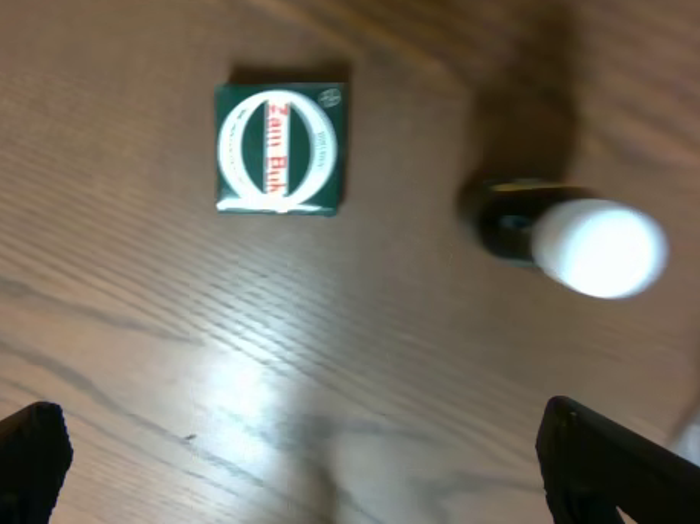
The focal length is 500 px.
gripper line-up move for the green box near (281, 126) (m): left 0.004, up 0.021
the white cap alignment move from the gripper axis (m): right 0.096, up 0.008
gripper advance to level with the green box (m): 0.170
